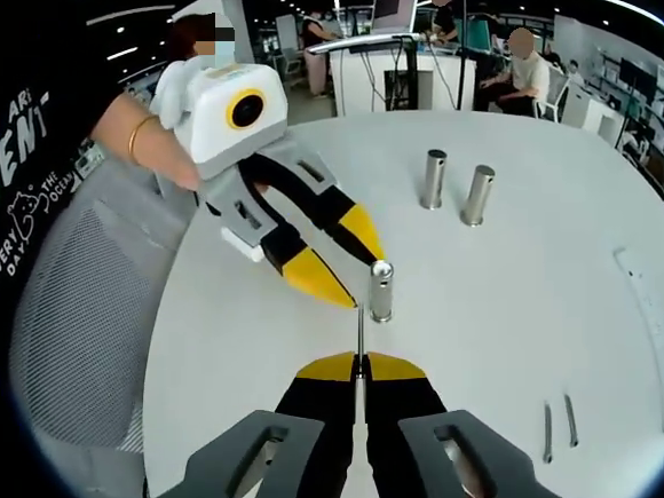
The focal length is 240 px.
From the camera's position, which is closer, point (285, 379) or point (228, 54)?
point (285, 379)

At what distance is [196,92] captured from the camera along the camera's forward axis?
9.9cm

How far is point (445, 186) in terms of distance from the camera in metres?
0.269

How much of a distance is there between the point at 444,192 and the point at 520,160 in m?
0.191

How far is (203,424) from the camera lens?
0.137 m

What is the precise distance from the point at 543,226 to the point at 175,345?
1.369 ft

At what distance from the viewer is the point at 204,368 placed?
171 mm

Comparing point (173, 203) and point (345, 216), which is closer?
point (345, 216)

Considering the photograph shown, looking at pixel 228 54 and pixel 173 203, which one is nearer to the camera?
pixel 173 203

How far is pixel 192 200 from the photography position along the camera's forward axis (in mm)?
327

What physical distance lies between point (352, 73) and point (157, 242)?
70.47 inches

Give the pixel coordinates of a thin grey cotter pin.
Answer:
[361, 330]

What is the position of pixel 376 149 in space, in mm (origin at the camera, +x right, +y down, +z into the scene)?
(66, -153, 346)

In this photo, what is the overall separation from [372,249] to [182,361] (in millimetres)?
197

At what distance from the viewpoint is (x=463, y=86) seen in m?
1.309

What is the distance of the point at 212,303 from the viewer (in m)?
0.213

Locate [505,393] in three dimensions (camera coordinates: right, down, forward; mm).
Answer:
(123, 106, 119)

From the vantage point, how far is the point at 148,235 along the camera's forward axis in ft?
0.844
